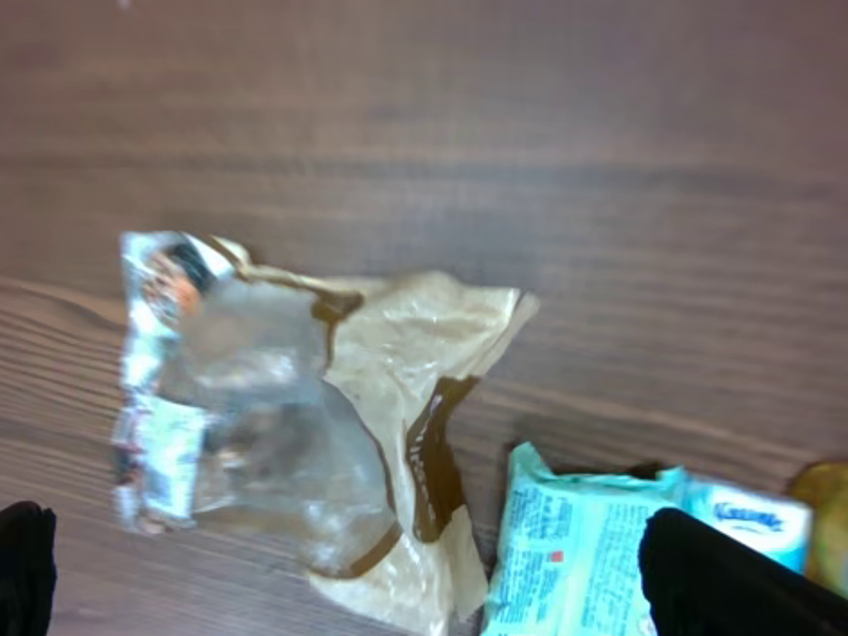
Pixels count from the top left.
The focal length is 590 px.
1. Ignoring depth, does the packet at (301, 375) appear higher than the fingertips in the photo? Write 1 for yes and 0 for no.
1.
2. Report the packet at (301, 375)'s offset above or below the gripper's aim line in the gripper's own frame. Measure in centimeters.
The up/down offset of the packet at (301, 375) from the tool axis, in the gripper frame, is 4.8 cm down.
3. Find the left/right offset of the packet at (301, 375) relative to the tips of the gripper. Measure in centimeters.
2.5 cm to the left, more or less.
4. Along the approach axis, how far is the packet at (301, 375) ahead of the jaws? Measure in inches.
It's 5.4 in.
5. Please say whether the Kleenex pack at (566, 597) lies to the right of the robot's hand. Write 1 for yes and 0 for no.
1
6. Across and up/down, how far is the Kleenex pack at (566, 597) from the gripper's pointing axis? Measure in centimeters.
It's 9.1 cm to the right and 14.8 cm down in the gripper's frame.
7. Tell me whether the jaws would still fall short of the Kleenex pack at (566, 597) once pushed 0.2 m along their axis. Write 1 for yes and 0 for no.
0
